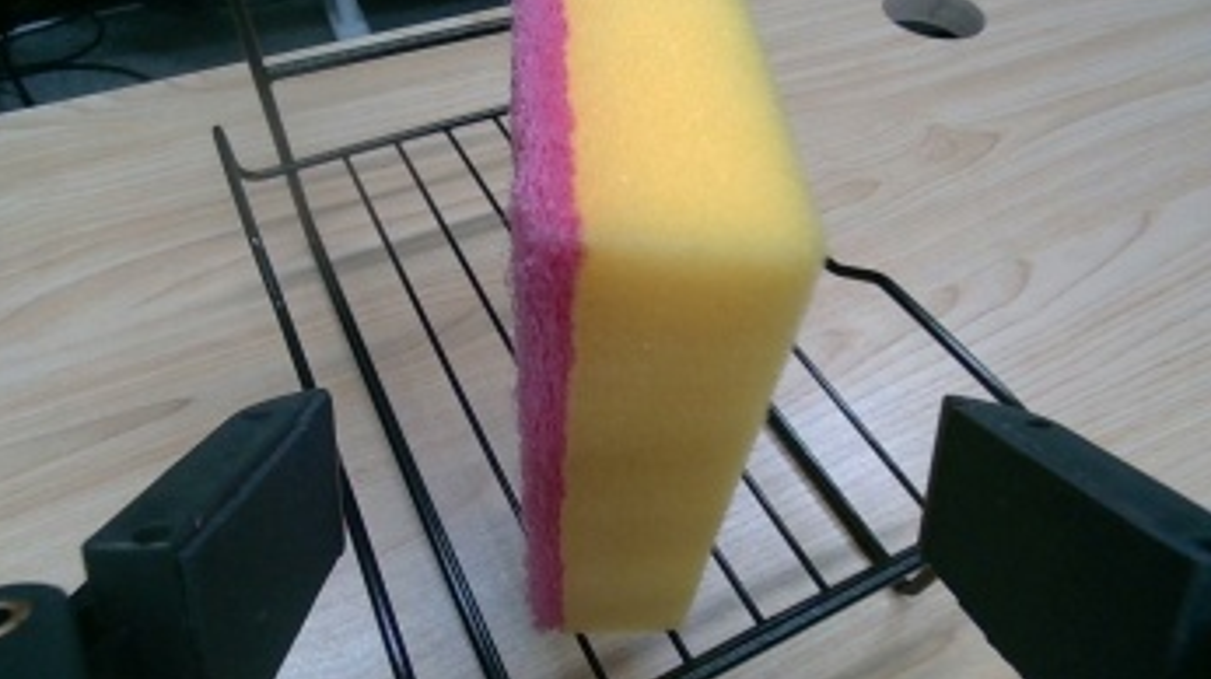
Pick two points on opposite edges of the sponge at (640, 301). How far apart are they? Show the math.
Actual span: about 2.9 cm
Opposite edges: (516, 301), (803, 301)
Apparent span = 803 - 516 = 287 px
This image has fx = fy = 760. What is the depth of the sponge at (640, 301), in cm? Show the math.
Depth = focal length * actual span / apparent span = 760 * 2.9 / 287 = 7.7 cm
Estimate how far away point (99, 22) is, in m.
1.506
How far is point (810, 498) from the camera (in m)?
0.217
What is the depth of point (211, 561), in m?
0.068
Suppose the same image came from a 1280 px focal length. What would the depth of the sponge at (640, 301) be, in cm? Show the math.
Depth = focal length * actual span / apparent span = 1280 * 2.9 / 287 = 12.9 cm
